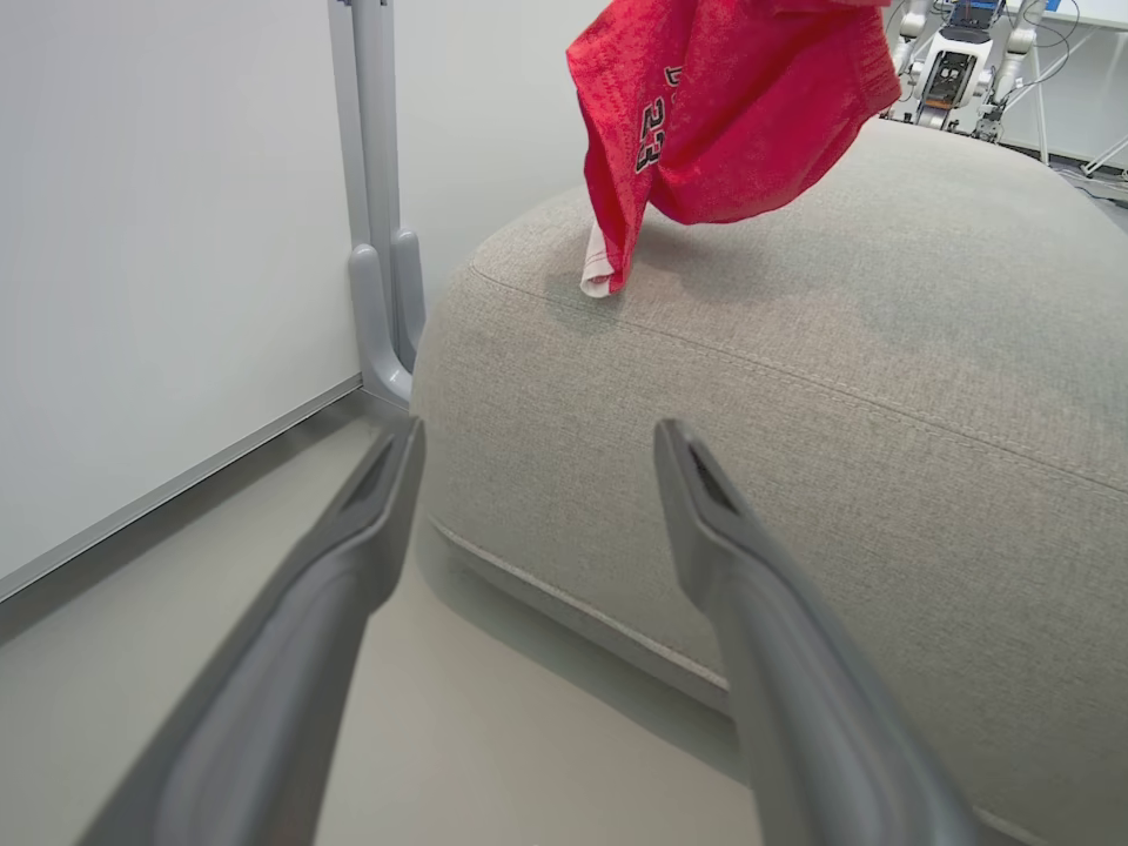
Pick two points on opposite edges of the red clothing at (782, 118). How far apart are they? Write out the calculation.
Real span ≈ 15.3 cm
Edges: (588, 150), (894, 100)
Span in the image = √((894 - 588)² + (150 - 100)²) = 310 px
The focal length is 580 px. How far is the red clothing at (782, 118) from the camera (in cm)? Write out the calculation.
Distance from the camera = focal length × real span / span in the image = 580 × 15.3 / 310 = 28.6 cm
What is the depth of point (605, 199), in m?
0.34
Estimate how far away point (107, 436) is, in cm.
46.3
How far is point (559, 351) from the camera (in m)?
0.35
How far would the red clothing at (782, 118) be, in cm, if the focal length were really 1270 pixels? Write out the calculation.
Distance from the camera = focal length × real span / span in the image = 1270 × 15.3 / 310 = 62.7 cm
